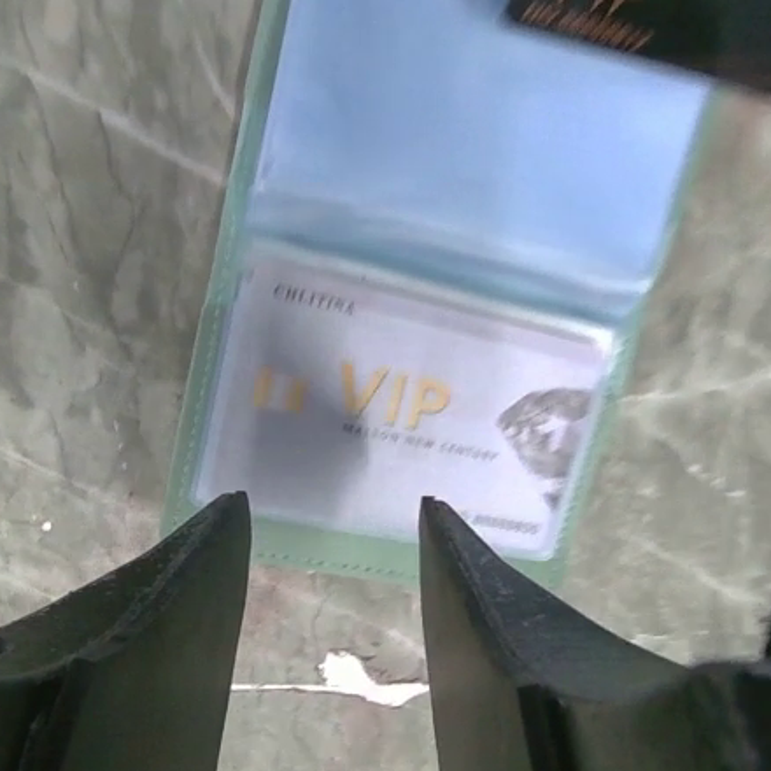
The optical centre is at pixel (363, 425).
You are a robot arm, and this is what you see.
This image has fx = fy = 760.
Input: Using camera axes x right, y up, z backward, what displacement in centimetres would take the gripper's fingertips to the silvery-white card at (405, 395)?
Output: (1.6, 2.4, -2.5)
